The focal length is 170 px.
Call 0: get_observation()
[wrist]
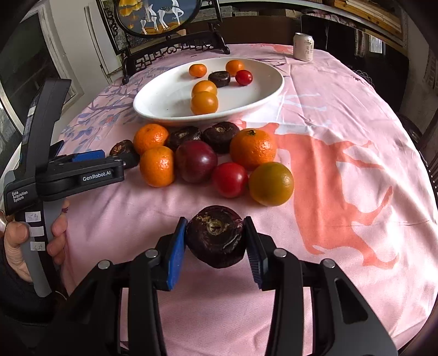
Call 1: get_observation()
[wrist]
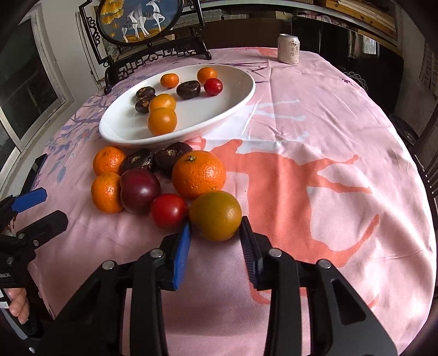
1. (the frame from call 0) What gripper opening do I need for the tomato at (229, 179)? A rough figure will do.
About 3 cm, judging by the image.
